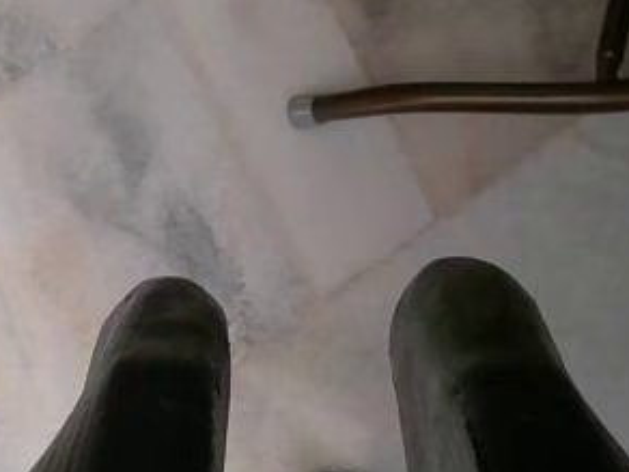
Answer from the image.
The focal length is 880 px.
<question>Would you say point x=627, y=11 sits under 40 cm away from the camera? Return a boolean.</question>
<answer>False</answer>
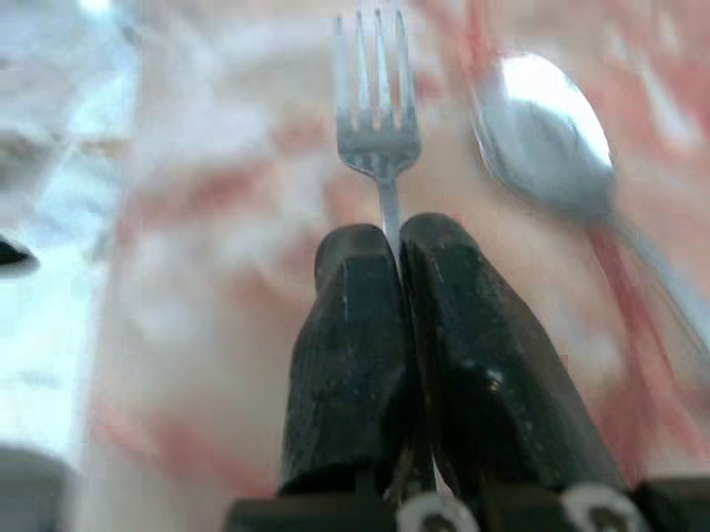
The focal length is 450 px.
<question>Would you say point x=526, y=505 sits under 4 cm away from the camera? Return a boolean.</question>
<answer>False</answer>
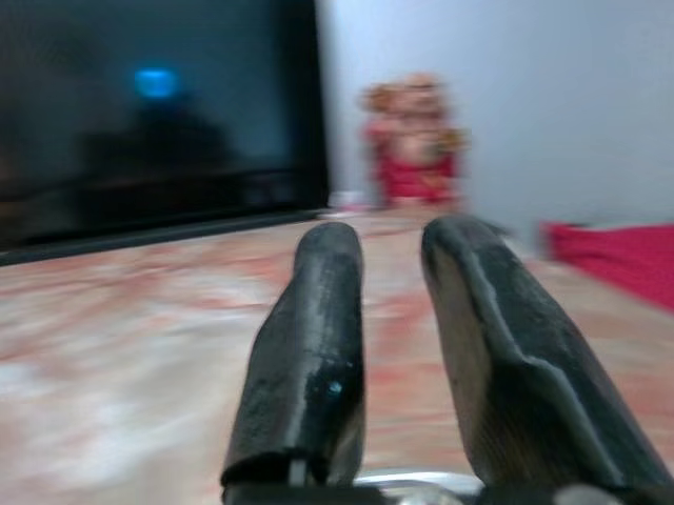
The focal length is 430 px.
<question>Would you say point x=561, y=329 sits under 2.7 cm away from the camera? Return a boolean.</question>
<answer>False</answer>
